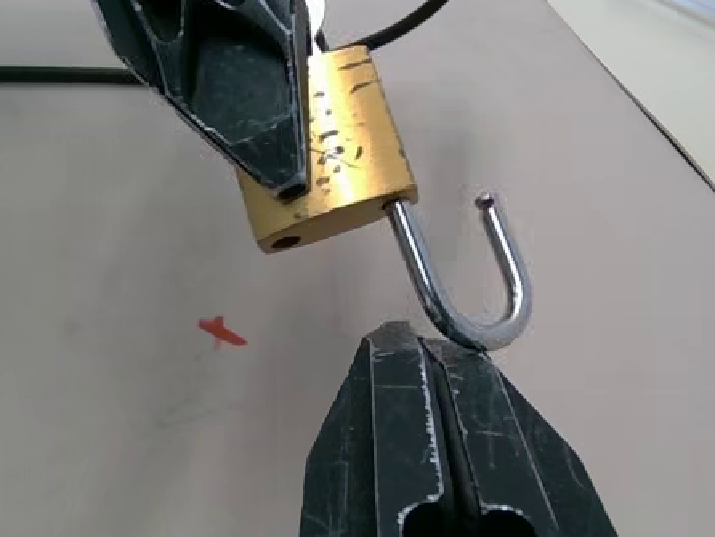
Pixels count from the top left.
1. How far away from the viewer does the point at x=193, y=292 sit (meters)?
0.195 m
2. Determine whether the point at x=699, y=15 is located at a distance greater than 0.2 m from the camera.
Yes
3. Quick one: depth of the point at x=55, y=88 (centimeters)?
24.5 cm
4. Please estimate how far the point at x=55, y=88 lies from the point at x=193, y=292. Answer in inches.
4.3 in
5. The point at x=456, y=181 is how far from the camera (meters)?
0.243 m
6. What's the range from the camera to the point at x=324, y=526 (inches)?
2.4 in
